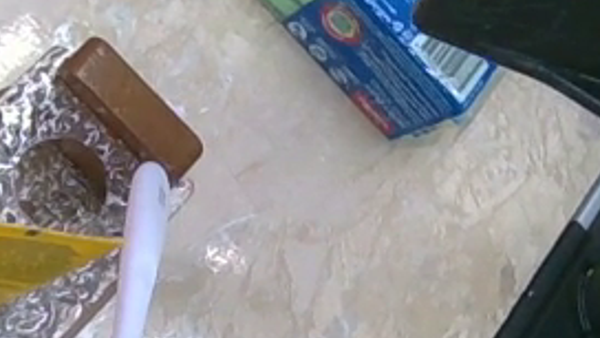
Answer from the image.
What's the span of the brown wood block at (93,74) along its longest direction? Somewhere around 5.8 cm.
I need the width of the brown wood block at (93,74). Best guess: 2.2 cm.
